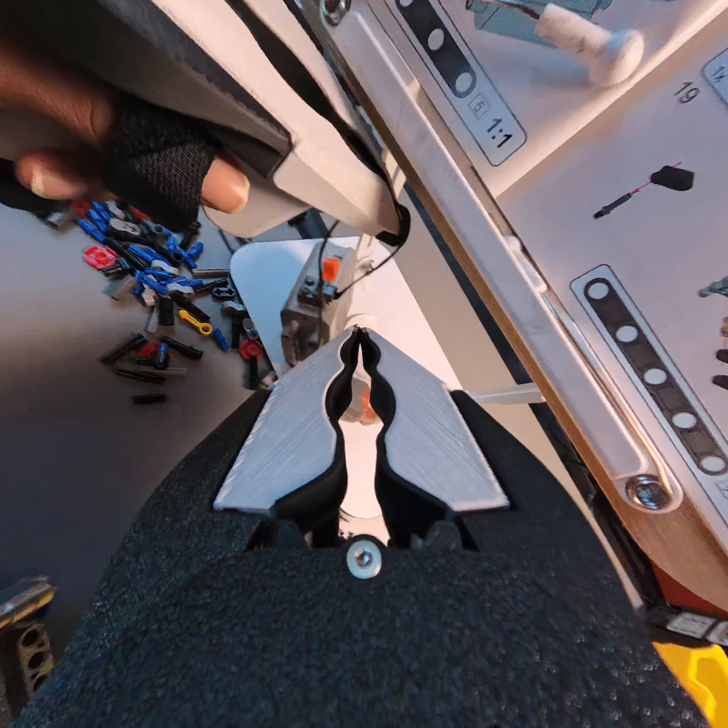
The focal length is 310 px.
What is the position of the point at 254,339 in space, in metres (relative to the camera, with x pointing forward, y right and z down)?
(0.217, -0.078, -0.017)

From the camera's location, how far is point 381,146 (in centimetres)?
35.7

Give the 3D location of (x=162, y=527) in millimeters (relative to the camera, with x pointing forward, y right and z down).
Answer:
(60, -40, 32)

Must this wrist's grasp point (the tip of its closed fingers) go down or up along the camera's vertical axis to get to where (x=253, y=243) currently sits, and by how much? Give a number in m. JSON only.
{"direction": "up", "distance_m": 0.082}

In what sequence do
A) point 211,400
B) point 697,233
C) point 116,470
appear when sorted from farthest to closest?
1. point 211,400
2. point 116,470
3. point 697,233

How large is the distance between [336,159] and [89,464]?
0.184 m

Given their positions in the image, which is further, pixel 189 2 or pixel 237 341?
pixel 237 341

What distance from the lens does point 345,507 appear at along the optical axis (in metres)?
0.206

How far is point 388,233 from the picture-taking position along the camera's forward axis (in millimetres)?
130

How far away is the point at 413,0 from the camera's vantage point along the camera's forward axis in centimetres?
9.4

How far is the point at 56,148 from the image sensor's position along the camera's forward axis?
0.098m

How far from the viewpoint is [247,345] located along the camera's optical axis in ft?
0.703

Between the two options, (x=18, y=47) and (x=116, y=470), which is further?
(x=116, y=470)

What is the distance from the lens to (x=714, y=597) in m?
0.108

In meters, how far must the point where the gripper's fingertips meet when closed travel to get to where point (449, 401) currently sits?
0.070

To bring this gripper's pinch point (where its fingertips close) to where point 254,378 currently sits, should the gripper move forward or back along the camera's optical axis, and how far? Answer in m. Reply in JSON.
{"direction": "forward", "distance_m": 0.051}

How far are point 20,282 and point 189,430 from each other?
11.9cm

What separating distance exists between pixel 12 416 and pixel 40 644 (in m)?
0.099

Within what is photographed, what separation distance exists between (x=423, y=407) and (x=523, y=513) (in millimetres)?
36

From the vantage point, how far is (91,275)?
184mm

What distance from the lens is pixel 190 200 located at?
90 millimetres

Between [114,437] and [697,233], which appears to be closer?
[697,233]

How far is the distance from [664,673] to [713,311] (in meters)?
0.092

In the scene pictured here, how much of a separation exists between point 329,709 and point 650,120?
0.144 metres

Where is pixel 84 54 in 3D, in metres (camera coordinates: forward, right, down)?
(0.059, -0.054, -0.060)

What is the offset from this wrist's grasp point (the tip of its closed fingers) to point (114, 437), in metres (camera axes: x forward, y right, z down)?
(0.011, -0.133, 0.054)

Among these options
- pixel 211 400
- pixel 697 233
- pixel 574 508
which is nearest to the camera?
pixel 574 508
